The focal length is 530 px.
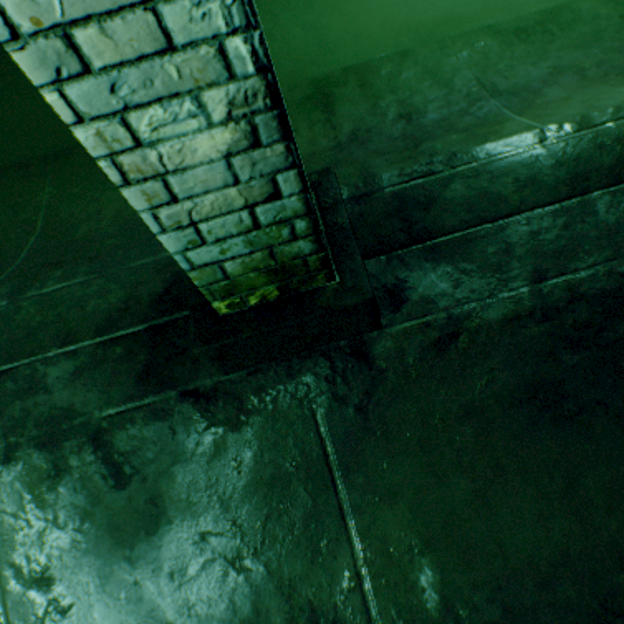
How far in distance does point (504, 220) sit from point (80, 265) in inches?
70.7

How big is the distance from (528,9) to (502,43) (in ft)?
1.91

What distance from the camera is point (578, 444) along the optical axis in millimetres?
1806

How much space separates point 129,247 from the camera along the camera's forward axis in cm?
239

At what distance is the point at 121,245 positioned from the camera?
2447mm

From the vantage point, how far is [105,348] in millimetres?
2149

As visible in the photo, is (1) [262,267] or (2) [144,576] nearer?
(1) [262,267]

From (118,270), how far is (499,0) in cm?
303

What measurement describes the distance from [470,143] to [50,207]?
7.48 ft

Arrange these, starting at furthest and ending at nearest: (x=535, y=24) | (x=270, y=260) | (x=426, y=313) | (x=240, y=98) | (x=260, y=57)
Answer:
1. (x=535, y=24)
2. (x=426, y=313)
3. (x=270, y=260)
4. (x=240, y=98)
5. (x=260, y=57)

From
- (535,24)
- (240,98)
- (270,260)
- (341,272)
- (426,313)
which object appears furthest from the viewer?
(535,24)

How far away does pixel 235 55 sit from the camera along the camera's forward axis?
3.42 ft

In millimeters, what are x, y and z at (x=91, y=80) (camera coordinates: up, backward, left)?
(437, -1037, 409)

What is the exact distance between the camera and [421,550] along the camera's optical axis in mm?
1816

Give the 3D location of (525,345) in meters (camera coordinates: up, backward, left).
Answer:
(-0.12, -1.84, -0.77)

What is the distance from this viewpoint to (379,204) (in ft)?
7.24

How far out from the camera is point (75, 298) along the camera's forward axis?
2.30 meters

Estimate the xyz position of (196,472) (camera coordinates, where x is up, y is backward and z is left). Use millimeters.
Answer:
(-572, -1941, 403)

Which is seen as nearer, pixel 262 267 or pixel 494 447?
pixel 262 267

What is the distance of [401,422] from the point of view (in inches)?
74.0

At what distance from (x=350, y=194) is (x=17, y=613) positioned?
199 cm

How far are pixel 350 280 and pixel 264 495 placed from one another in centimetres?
83

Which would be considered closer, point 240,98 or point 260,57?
point 260,57
